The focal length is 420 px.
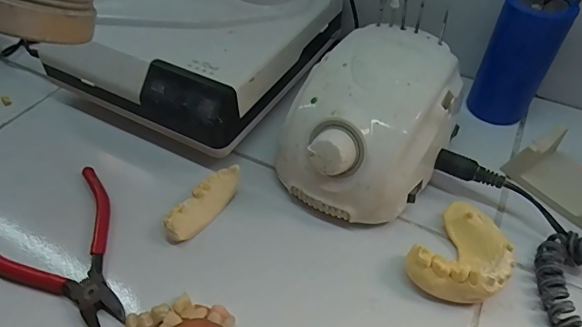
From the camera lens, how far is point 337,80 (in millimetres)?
281

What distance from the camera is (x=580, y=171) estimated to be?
313 mm

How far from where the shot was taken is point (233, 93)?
29.5 cm

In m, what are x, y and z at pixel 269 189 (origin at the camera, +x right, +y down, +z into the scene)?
(-0.017, 0.020, 0.318)

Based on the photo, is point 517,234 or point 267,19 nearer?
point 517,234

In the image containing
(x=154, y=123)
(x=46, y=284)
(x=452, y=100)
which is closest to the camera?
(x=46, y=284)

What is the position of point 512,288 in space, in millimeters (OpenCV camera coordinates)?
(140, 79, 262)

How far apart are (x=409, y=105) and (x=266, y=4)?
16.1 centimetres

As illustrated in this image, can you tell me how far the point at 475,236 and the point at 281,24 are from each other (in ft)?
0.732

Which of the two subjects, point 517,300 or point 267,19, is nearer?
point 517,300

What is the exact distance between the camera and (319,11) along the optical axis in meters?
0.372

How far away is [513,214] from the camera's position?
0.303 m

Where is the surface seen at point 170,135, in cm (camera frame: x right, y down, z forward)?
(-9.3, -2.2, 32.2)

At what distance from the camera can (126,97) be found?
0.313 meters

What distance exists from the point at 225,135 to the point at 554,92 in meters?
0.303

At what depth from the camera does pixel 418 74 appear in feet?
0.924

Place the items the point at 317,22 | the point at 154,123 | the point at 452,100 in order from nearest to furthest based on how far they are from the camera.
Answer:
the point at 452,100
the point at 154,123
the point at 317,22

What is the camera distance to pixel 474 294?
0.240 meters

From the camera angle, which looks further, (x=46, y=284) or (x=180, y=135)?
(x=180, y=135)

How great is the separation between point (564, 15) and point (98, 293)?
0.368 meters

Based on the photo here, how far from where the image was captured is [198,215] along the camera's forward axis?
0.289 metres

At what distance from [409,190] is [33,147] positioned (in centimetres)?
31.7

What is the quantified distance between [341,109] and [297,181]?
0.060 m
